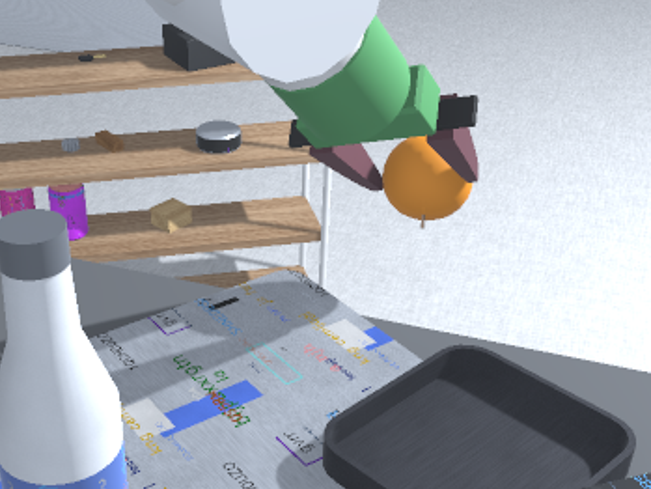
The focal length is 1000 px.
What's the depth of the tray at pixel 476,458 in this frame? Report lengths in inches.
24.9

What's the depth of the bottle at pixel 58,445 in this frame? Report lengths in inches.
16.7

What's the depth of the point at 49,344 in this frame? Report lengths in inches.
16.3

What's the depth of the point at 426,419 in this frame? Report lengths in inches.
26.1

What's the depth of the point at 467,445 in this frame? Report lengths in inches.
25.3

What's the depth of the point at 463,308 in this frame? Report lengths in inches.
83.1

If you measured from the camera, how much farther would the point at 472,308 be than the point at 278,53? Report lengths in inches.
62.9

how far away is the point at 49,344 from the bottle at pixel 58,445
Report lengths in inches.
1.8

